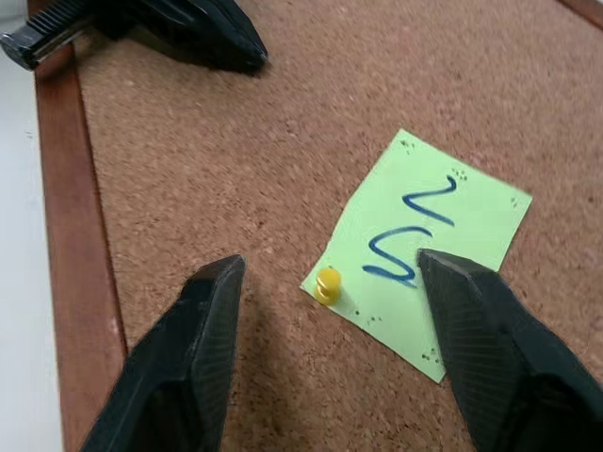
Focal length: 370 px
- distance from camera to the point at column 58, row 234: 4.9 in.
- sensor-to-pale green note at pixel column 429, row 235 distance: 5.0 in.
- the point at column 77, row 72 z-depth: 6.6 in.
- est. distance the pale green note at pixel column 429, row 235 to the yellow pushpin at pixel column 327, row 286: 1.7 in.
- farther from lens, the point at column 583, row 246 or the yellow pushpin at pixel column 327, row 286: The point at column 583, row 246.
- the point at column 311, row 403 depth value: 4.0 in.
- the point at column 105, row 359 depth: 4.1 in.
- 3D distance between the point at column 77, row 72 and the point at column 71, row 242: 3.6 in.
